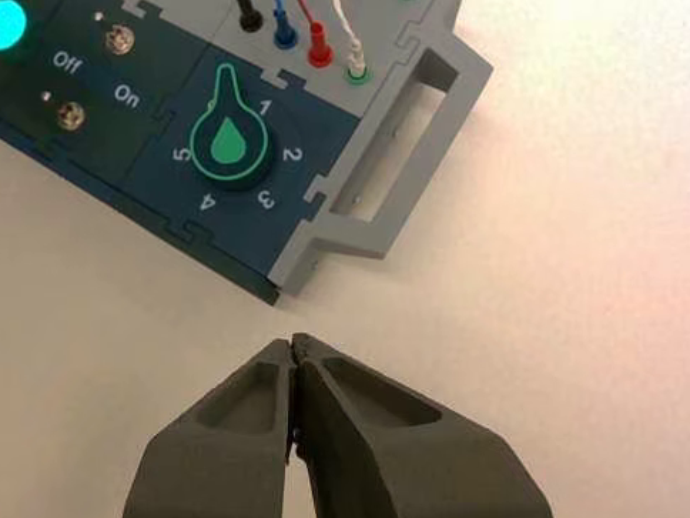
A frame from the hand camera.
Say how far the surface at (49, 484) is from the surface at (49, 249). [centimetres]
About 16.3 centimetres, straight-line.
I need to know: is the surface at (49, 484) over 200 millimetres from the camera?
Yep.
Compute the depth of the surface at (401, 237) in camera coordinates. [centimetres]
40.8 centimetres or so.
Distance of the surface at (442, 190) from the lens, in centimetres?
Its depth is about 41.2 centimetres.
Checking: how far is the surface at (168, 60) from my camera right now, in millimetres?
Roughly 338 millimetres from the viewpoint.
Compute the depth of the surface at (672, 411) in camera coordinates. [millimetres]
388 millimetres.
